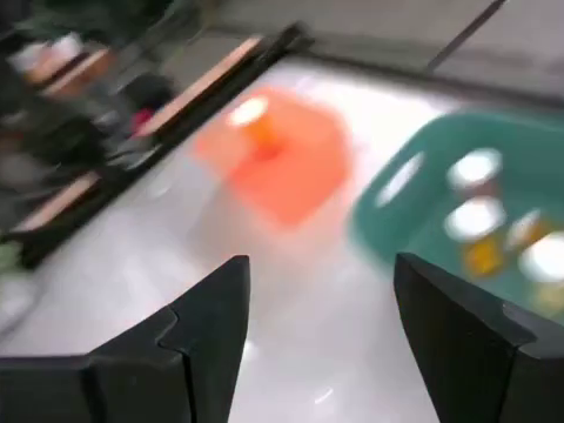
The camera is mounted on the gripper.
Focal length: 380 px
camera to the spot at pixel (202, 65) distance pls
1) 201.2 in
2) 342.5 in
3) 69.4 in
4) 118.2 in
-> 4
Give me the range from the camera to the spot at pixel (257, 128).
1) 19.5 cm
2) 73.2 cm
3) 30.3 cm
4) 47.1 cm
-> 4
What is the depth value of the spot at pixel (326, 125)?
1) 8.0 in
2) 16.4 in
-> 2
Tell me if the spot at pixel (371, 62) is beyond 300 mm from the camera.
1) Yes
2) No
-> 1
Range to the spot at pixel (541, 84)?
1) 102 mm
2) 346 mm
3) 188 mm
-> 2
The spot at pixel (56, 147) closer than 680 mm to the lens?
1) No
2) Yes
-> 2
